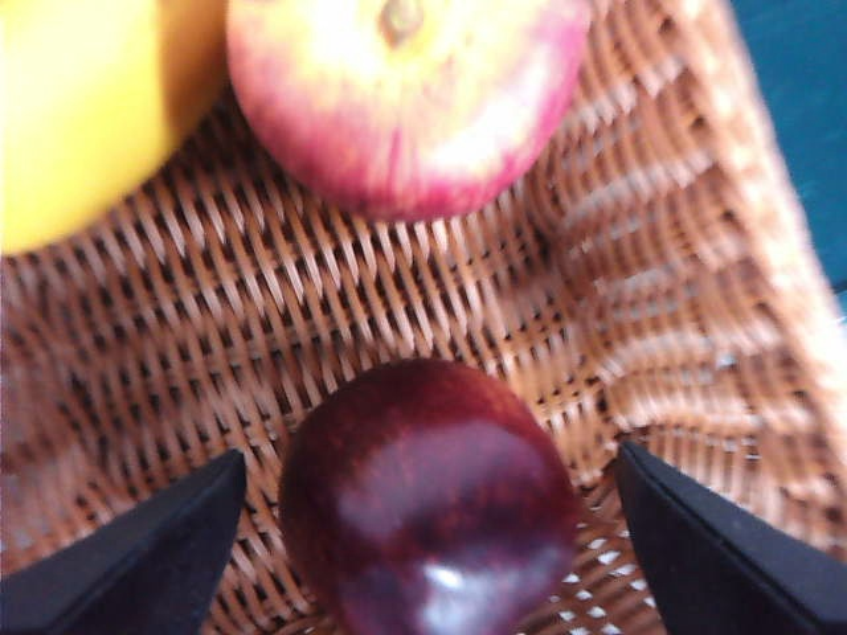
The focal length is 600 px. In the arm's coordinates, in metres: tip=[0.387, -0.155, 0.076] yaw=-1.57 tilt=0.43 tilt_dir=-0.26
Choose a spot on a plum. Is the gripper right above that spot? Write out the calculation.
Plum: at (430, 498)
Spot straight below the gripper: (438, 462)
Offset right in the image ≈ -0.003 m
Offset up in the image ≈ -0.003 m
Image right, in the arm's axes = (cos(yaw), sin(yaw)) = (cos(-1.57), sin(-1.57)) = (0.001, -1.000)
Image up, in the arm's axes = (-sin(yaw), cos(yaw)) = (1.000, 0.001)
Move = offset right × image right + offset up × image up = -0.003 × (0.001, -1.000) + (-0.003) × (1.000, 0.001) = (-0.003, 0.003) m
Goal = tip + move = (0.387, -0.155) + (-0.003, 0.003) = (0.384, -0.152) m
Length of the move = √((-0.003)² + 0.003²) = 0.004 m
Lined up (within 0.02 m)? 0.004 < 0.02, so yes
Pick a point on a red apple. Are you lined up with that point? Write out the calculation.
Red apple: at (405, 99)
Spot straight below the gripper: (438, 462)
Offset right in the image ≈ -0.008 m
Offset up in the image ≈ 0.065 m
Image right, in the arm's axes = (cos(yaw), sin(yaw)) = (cos(-1.57), sin(-1.57)) = (0.001, -1.000)
Image up, in the arm's axes = (-sin(yaw), cos(yaw)) = (1.000, 0.001)
Move = offset right × image right + offset up × image up = -0.008 × (0.001, -1.000) + 0.065 × (1.000, 0.001) = (0.065, 0.008) m
Goal = tip + move = (0.387, -0.155) + (0.065, 0.008) = (0.452, -0.147) m
Length of the move = √(0.065² + 0.008²) = 0.065 m
Lined up (within 0.02 m)? 0.065 ≥ 0.02, so no
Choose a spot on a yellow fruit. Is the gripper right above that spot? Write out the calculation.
Yellow fruit: at (80, 114)
Spot straight below the gripper: (438, 462)
Offset right in the image ≈ -0.064 m
Offset up in the image ≈ 0.064 m
Image right, in the arm's axes = (cos(yaw), sin(yaw)) = (cos(-1.57), sin(-1.57)) = (0.001, -1.000)
Image up, in the arm's axes = (-sin(yaw), cos(yaw)) = (1.000, 0.001)
Move = offset right × image right + offset up × image up = -0.064 × (0.001, -1.000) + 0.064 × (1.000, 0.001) = (0.064, 0.064) m
Goal = tip + move = (0.387, -0.155) + (0.064, 0.064) = (0.451, -0.091) m
Length of the move = √(0.064² + 0.064²) = 0.091 m
Lined up (within 0.02 m)? 0.091 ≥ 0.02, so no
